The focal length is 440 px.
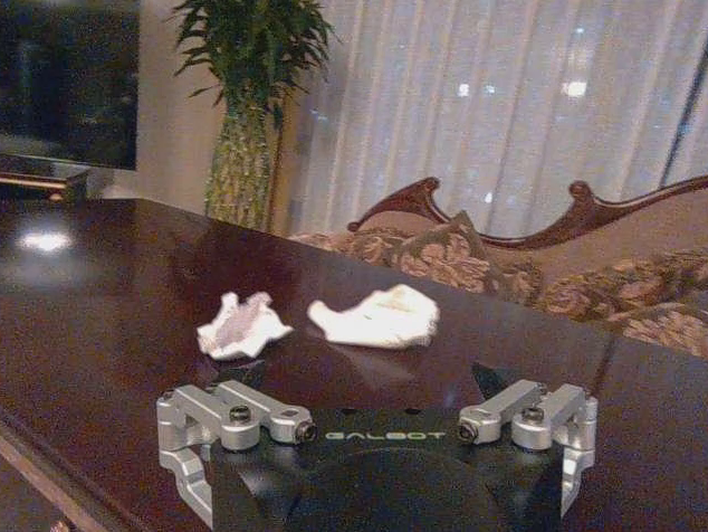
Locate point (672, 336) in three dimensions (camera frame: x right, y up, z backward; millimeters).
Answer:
(838, -187, -1145)

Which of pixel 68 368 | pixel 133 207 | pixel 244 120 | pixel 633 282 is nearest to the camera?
pixel 68 368

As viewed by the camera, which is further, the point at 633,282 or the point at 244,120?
the point at 244,120

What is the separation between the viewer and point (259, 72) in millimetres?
2016

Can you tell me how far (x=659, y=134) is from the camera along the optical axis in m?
1.953

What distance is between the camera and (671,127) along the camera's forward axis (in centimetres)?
193.3

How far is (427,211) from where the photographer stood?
6.123 ft

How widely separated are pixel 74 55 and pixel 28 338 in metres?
2.305

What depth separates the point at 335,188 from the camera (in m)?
2.783

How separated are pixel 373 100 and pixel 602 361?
2.435 meters

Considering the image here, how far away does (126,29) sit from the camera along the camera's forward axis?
2118 millimetres

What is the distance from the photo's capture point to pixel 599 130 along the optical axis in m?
2.059

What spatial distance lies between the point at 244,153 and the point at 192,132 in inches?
37.78

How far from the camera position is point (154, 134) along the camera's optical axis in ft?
8.677

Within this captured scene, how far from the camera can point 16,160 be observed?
2119 millimetres

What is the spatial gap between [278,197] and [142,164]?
0.844 m

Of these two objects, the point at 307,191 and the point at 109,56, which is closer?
the point at 109,56

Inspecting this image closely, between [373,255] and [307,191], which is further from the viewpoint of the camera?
[307,191]

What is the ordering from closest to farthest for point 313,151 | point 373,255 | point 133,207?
point 133,207, point 373,255, point 313,151

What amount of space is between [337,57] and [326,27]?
59.6cm

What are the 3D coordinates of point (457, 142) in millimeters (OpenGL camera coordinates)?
(563, 674, -2386)

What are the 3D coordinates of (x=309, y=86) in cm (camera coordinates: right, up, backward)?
(-28.0, 113.9, -276.6)

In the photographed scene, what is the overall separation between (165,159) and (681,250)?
2.685 meters
